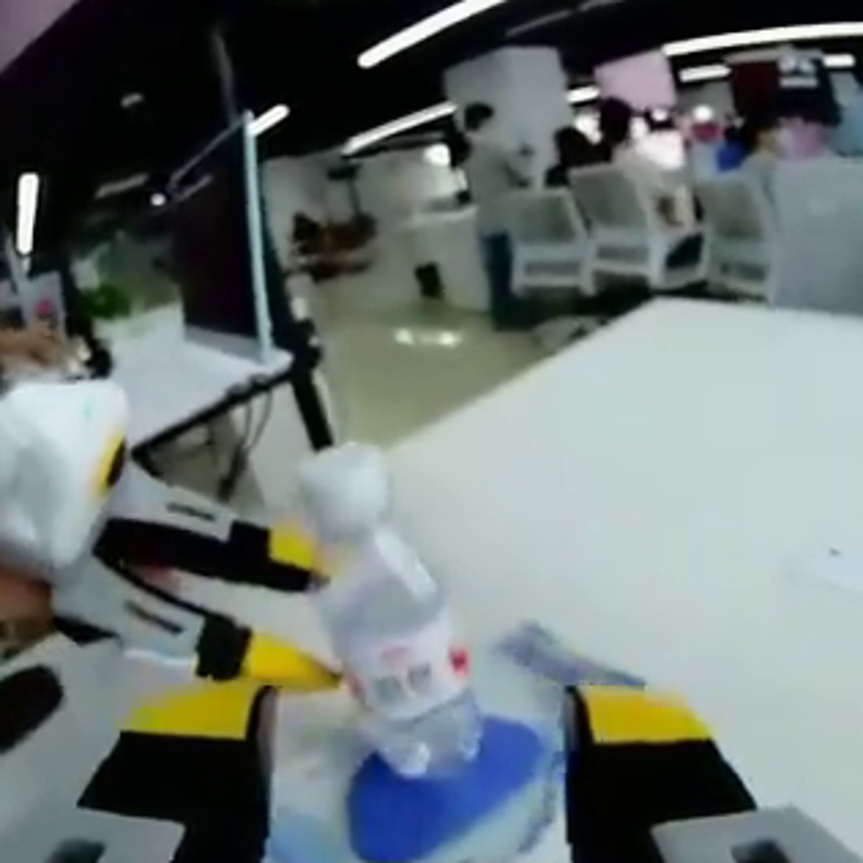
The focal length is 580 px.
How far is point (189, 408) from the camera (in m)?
0.509
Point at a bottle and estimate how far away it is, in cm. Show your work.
Position in the image: (386, 607)
Edge pixels: (328, 636), (442, 590)
Size in pixels = √((442 − 328)² + (636 − 590)²) = 123 px
Physical size ≈ 4.8 cm
Depth = focal length × physical size / size in pixels = 580 × 4.8 / 123 = 22.6 cm
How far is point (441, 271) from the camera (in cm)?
449.9
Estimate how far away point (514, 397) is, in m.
0.716
